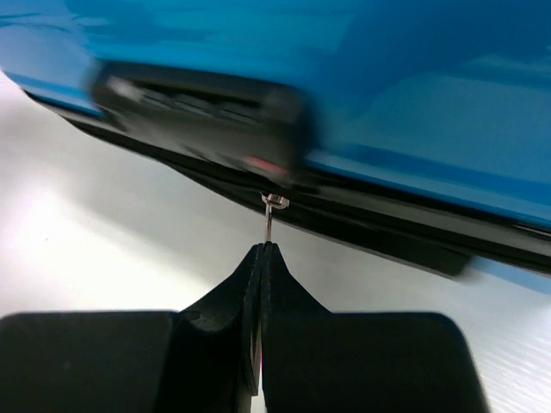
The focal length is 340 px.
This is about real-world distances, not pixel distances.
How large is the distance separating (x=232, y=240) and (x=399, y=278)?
0.129 meters

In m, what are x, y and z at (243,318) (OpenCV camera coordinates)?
(-0.007, 0.024, 0.074)

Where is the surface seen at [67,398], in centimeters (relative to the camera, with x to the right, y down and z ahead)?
(-1.8, 1.6, 2.9)

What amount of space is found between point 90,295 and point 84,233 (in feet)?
0.204

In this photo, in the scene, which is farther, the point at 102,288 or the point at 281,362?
the point at 102,288

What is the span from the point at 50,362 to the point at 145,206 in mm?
301

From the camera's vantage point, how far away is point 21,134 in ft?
1.326

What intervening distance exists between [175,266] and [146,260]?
0.030 metres

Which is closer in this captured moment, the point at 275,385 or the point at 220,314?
the point at 275,385

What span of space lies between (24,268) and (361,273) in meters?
0.329

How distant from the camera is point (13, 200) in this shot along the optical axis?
1.227ft

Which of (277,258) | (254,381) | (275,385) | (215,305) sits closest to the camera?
(275,385)

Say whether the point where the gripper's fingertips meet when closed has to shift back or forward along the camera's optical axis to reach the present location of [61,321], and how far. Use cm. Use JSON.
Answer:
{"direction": "back", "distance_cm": 11.6}

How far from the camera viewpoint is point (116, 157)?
344 millimetres

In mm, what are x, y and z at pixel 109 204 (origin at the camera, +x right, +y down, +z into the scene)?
(-162, -4, 328)

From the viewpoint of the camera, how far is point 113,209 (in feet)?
1.065

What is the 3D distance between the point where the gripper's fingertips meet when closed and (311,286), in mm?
107

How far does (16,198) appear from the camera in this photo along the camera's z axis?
37.3cm

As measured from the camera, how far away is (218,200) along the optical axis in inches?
11.45

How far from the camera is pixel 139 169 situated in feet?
1.081

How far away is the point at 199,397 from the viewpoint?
44 mm

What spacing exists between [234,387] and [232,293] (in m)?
0.031

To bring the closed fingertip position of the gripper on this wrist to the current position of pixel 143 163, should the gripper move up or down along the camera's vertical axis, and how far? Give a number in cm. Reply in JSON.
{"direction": "up", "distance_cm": 6.3}

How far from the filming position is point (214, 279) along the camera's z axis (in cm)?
27.0

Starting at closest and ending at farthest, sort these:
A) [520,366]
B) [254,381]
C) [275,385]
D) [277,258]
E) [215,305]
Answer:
[275,385], [254,381], [215,305], [277,258], [520,366]

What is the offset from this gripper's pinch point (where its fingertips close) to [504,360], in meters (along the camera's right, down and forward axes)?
(0.139, 0.069, 0.048)

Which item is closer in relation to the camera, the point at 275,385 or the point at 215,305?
the point at 275,385
